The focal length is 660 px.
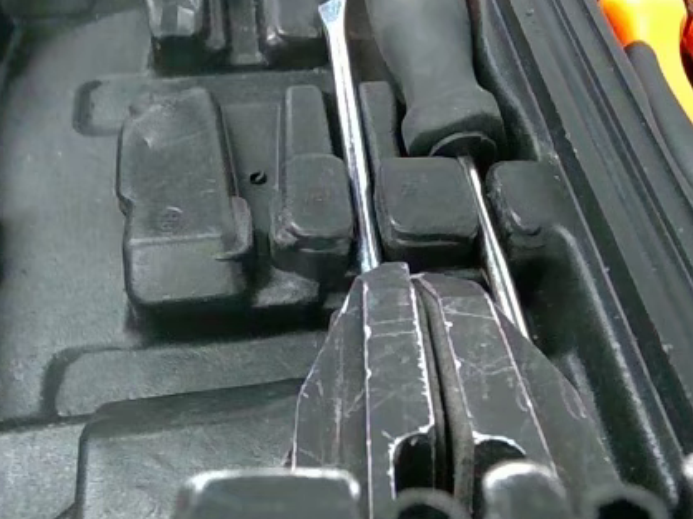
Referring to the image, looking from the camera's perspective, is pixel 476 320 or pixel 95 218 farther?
pixel 95 218

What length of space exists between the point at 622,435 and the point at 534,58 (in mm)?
80

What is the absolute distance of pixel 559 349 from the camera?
11.9 cm

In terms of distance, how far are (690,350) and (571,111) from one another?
0.177 feet

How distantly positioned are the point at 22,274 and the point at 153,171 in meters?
0.035

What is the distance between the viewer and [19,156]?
5.88 inches

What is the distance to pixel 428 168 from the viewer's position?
0.128m

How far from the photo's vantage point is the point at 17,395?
118mm

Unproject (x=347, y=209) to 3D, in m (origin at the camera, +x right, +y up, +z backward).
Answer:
(0.000, 0.009, -0.122)

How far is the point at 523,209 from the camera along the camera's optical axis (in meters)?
0.124

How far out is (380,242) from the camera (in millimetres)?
123

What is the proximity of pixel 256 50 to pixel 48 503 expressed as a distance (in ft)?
0.381

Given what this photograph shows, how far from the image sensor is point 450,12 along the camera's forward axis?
15.1 cm

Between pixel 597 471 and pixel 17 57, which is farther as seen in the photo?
pixel 17 57

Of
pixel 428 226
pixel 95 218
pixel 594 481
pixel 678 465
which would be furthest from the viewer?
pixel 95 218

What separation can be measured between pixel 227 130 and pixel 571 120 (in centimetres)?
7.2

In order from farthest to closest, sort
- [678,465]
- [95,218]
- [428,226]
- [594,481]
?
[95,218], [428,226], [678,465], [594,481]

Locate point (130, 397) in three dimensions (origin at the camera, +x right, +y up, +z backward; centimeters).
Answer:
(-4.0, -2.5, -12.2)

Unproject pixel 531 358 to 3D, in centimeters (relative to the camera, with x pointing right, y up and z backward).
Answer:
(2.1, -1.1, -7.3)

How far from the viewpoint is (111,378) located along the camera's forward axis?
4.86 inches

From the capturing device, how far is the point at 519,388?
0.217ft

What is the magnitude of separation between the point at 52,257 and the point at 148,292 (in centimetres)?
3.5

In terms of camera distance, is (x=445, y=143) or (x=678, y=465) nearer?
(x=678, y=465)
